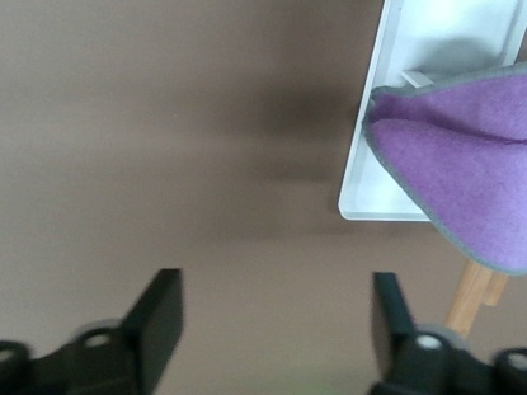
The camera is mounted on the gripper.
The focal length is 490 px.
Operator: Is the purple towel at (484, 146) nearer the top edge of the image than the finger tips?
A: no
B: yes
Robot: B: yes
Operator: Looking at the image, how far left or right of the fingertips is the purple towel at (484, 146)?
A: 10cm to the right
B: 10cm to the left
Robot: A: 10cm to the right
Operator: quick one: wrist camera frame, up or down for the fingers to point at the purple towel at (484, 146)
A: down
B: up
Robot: B: up
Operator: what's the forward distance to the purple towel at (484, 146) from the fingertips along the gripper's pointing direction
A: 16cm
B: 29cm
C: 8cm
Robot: C: 8cm
